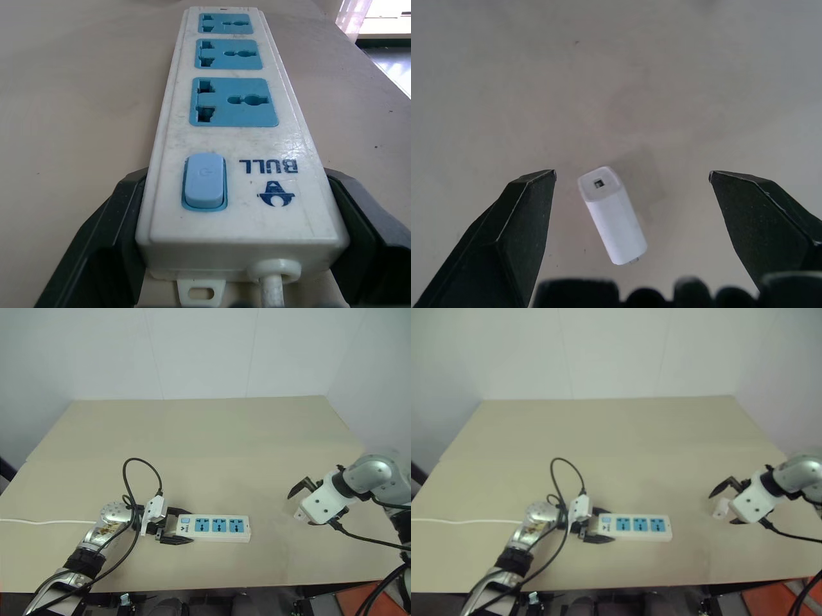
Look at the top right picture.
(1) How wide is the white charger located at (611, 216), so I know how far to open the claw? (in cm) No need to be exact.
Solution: The width of the white charger located at (611, 216) is 2 cm.
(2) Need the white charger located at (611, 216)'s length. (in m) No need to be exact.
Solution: The estimate for the length of the white charger located at (611, 216) is 0.05 m.
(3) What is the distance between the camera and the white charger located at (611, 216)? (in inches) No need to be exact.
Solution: The range from the camera to the white charger located at (611, 216) is 5 in.
